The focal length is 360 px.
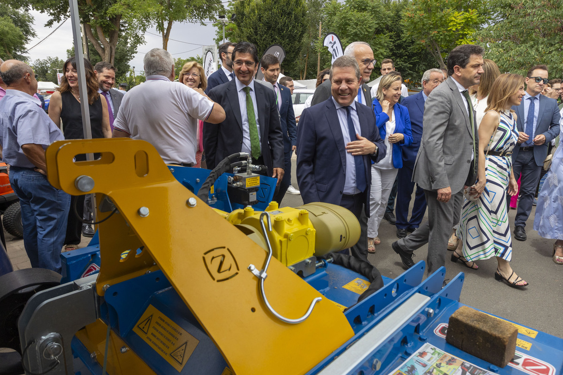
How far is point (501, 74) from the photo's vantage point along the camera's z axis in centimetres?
380

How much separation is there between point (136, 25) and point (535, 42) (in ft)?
73.9

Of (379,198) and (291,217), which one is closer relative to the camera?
(291,217)

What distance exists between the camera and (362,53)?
4.20 metres

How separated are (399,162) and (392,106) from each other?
0.77m

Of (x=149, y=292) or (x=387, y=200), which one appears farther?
(x=387, y=200)

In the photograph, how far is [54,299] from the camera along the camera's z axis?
1.24m

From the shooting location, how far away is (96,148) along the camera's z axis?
1034 millimetres

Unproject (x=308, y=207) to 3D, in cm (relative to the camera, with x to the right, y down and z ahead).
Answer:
(16, 12, 214)

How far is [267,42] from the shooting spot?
3272 centimetres

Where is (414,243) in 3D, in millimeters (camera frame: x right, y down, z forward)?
(1401, 594, 3742)

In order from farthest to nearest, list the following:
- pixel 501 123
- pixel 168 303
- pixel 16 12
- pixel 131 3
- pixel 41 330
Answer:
pixel 16 12
pixel 131 3
pixel 501 123
pixel 168 303
pixel 41 330

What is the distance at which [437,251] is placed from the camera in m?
3.28

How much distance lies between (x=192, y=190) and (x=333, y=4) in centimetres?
3782

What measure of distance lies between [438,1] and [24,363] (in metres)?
30.9

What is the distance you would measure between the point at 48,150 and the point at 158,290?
0.88m

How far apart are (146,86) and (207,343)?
229 centimetres

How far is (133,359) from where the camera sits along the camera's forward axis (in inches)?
63.1

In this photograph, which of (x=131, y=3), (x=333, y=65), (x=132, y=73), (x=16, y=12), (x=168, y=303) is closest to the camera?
(x=168, y=303)

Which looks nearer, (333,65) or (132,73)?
(333,65)

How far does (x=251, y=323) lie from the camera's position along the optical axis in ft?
3.97

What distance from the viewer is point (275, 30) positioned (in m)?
32.9

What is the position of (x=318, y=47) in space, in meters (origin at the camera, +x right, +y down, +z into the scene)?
(3.94, -14.98, 38.12)
